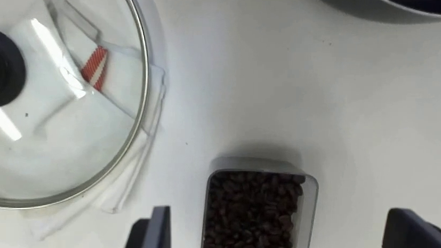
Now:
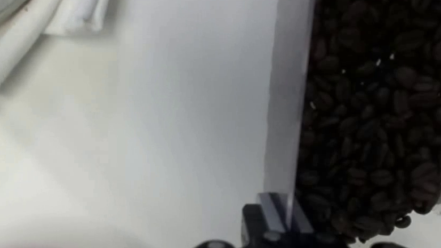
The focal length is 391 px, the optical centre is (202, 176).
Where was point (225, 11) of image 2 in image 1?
[194, 201]
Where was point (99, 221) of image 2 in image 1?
out of view
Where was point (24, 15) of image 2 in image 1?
[82, 198]
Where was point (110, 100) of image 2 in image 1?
[119, 237]
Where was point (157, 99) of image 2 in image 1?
hidden
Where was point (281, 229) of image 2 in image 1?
on the gripper
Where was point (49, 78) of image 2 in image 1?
[86, 222]
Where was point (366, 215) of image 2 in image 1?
moved
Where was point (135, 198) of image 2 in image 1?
out of view
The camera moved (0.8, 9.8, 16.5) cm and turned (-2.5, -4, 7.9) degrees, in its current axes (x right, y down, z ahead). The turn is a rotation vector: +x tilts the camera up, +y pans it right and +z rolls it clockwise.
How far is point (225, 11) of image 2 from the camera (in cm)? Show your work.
Match in image 1: (194, 201)
Lens distortion: small
Without the rotation = (194, 201) rotated by (2.5, 4, -7.9) degrees = (224, 183)
Shift in y = 183 − 11 = 172 px
Pixels from centre = 183 − 176 = 7 px
Depth = (focal length × move down − pixels from centre × move ahead) ÷ shift = (391 × 9.8 − 7 × 16.5) ÷ 172 = (3831.8 − 115.5) ÷ 172 = 3716.3 ÷ 172 = 21.6 cm
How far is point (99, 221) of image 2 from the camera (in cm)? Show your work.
Match in image 1: out of view, so can't triangulate
Depth ≈ 26.5 cm
